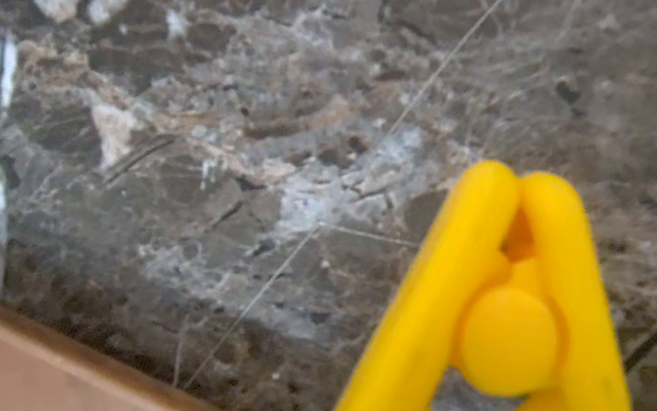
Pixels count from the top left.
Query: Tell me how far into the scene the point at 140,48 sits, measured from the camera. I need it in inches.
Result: 5.3 inches
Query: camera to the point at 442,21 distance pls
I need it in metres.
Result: 0.102 metres
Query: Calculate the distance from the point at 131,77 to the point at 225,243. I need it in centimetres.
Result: 4.5 centimetres
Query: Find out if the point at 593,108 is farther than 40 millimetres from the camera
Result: Yes
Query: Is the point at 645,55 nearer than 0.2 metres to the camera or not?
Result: Yes
